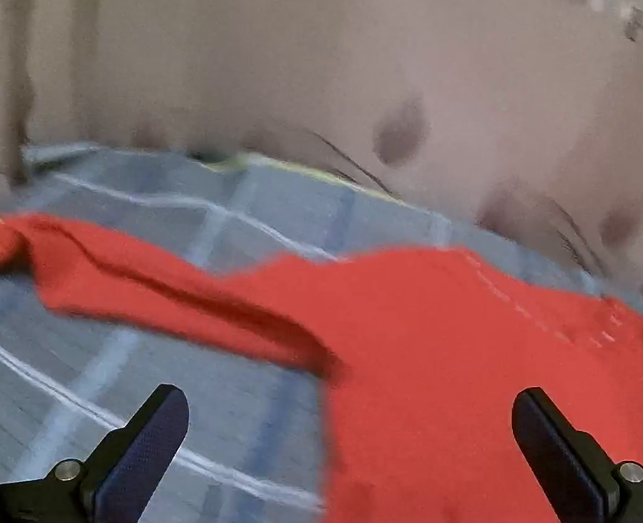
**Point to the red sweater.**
(x=447, y=413)

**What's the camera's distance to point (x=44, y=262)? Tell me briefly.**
Along the camera's viewing axis, point (x=44, y=262) is 0.215 m out.

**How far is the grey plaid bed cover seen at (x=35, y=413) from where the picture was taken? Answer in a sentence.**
In this image, the depth of the grey plaid bed cover seen at (x=35, y=413) is roughly 0.140 m.

